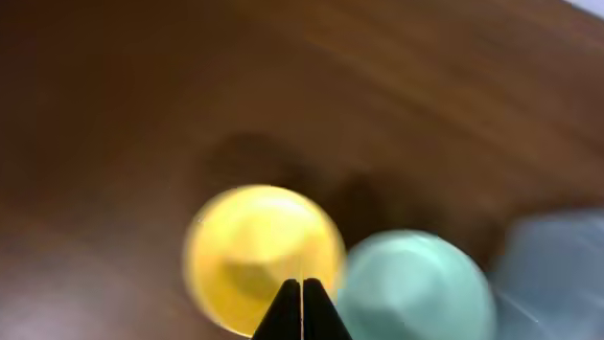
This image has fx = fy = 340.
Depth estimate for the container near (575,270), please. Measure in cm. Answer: 29.3 centimeters
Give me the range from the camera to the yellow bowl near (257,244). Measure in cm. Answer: 31.2 centimeters
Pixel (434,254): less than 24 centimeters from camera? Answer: no
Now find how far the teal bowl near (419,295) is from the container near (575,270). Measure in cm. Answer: 13.9 centimeters
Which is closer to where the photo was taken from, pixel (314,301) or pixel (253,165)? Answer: pixel (314,301)
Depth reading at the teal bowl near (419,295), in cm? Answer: 30.0 centimeters
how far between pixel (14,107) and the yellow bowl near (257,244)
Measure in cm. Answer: 28.3 centimeters
